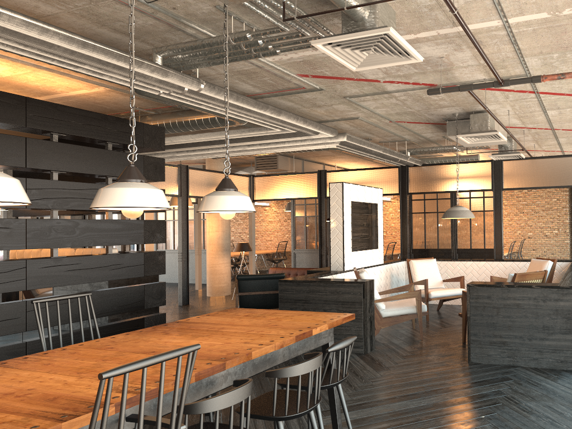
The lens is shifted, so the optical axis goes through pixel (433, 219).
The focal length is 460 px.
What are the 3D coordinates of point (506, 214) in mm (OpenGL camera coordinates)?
(2179, 131, -13773)

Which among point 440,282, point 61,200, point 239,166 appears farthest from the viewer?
point 239,166

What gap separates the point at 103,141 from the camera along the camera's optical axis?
16.9 feet

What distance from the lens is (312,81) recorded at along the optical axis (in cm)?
523

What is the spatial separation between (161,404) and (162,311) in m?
8.02

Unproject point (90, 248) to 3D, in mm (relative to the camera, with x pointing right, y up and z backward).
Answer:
(-4106, -356, -5571)

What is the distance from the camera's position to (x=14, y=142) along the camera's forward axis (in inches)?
170

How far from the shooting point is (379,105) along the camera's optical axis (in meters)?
6.31

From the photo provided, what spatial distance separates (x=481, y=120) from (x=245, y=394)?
17.4 feet

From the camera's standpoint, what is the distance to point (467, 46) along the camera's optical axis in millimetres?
4311

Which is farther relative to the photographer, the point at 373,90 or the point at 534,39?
the point at 373,90

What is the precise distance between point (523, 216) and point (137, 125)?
403 inches

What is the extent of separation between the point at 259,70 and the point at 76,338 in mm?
3339

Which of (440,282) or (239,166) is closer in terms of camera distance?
(440,282)

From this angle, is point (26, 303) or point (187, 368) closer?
point (187, 368)

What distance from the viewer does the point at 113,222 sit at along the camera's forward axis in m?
5.18

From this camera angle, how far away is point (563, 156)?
8.62 meters

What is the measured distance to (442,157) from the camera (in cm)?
1018

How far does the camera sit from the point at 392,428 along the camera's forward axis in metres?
3.31

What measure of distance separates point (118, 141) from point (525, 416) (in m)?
5.18

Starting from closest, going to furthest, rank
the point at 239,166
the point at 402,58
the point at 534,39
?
1. the point at 402,58
2. the point at 534,39
3. the point at 239,166

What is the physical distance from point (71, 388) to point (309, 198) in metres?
8.67

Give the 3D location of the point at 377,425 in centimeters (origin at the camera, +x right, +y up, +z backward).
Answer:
(-40, -150, -338)
